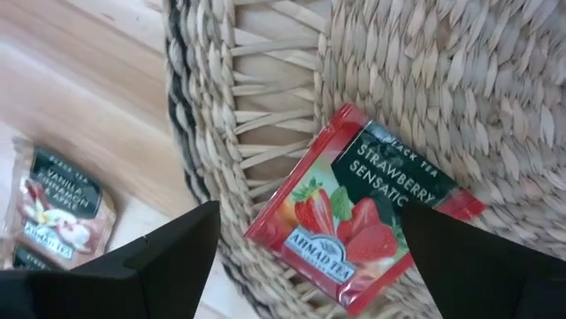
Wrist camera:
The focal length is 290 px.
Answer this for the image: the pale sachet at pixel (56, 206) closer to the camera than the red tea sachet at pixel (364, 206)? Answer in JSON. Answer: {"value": false}
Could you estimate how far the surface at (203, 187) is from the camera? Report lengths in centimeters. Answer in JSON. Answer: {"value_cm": 13.6}
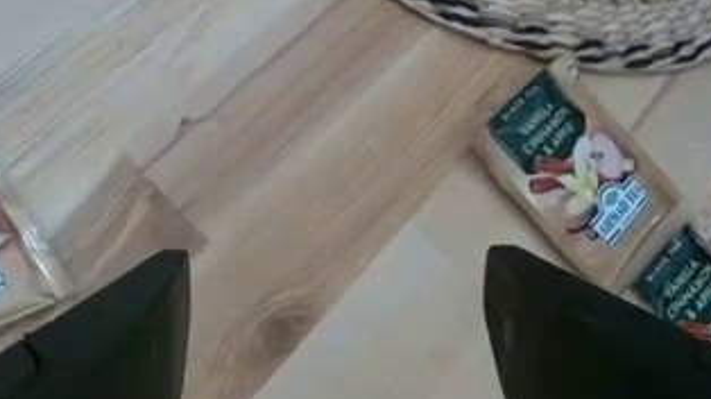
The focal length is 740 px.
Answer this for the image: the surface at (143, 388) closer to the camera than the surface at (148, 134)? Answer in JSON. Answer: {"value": true}
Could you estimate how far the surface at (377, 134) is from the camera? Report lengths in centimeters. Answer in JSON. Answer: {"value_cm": 27.3}
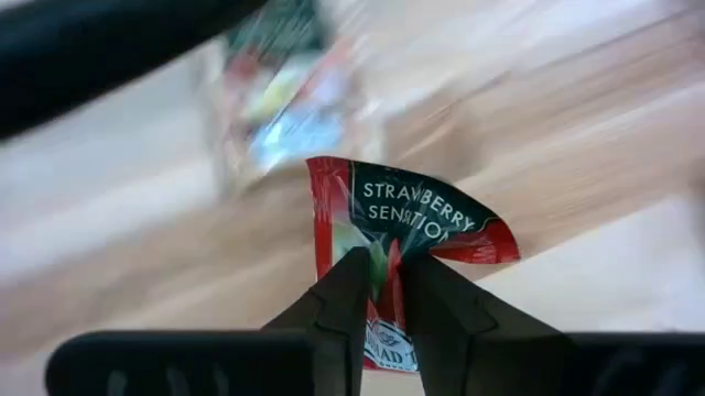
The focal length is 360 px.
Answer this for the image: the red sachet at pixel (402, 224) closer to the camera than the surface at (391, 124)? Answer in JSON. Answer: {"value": true}
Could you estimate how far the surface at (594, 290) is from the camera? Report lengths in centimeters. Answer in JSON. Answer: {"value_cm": 16.2}
